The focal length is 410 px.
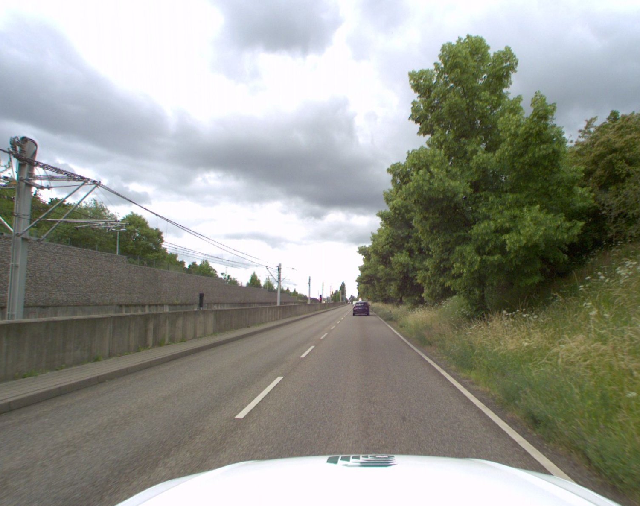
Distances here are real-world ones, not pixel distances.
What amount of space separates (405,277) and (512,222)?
18661 mm

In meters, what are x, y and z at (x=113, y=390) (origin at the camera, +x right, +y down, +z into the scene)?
(-3.62, 2.43, 7.45)

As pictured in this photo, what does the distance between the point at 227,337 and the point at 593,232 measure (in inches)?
560

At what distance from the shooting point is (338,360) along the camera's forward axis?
10.4 m

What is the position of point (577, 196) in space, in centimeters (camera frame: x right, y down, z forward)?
(864, -185, 1339)

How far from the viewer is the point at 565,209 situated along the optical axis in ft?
42.1

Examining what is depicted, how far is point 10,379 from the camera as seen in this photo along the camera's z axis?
7.46 meters

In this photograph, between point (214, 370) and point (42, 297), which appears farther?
point (42, 297)

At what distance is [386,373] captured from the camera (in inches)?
332

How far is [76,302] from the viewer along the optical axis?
2375cm

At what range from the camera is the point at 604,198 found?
447 inches

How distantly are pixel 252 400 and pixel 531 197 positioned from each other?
1021 cm

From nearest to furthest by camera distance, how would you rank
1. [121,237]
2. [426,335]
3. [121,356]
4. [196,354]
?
1. [121,356]
2. [196,354]
3. [426,335]
4. [121,237]

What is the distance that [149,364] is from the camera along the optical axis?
10104 mm

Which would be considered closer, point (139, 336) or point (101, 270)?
point (139, 336)

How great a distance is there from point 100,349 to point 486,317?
34.7ft

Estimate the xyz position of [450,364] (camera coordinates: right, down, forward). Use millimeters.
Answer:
(3063, 2569, 9206)

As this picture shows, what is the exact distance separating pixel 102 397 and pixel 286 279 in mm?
47848

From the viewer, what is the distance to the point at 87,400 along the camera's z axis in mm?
6801

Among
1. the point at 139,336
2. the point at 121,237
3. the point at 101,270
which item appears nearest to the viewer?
the point at 139,336

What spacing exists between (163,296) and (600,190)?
1184 inches

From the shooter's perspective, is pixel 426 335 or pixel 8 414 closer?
pixel 8 414

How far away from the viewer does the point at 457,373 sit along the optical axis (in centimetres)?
807
